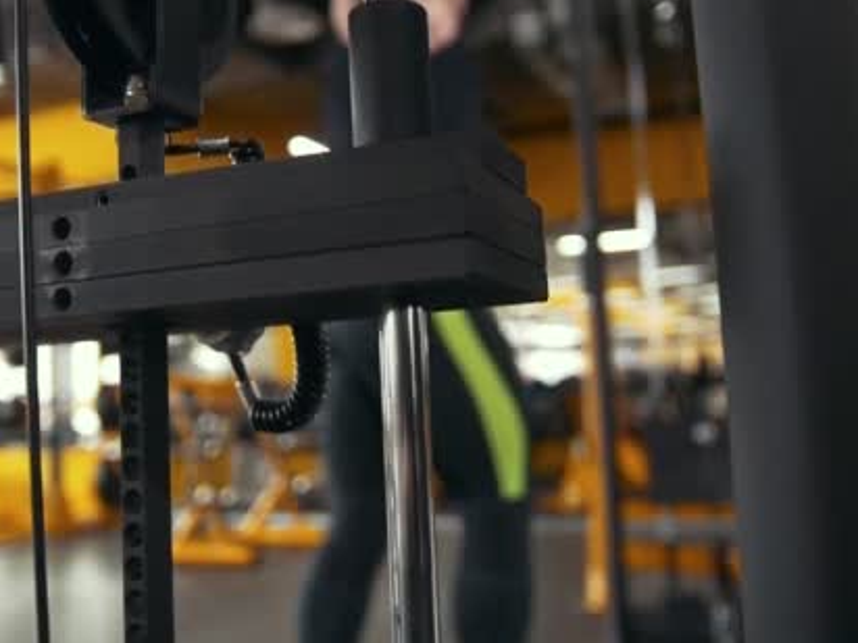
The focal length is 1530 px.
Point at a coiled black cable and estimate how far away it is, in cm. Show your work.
Pixel: (300, 388)
Opposite edges: (257, 429), (323, 329)
Size in the image = √((323 - 257)² + (429 - 329)²) = 120 px
Actual size ≈ 7.0 cm
Depth = focal length · actual size / size in the image = 1530 · 7.0 / 120 = 89.2 cm
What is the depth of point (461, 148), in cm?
70.7
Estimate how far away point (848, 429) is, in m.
0.768
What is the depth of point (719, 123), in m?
0.806
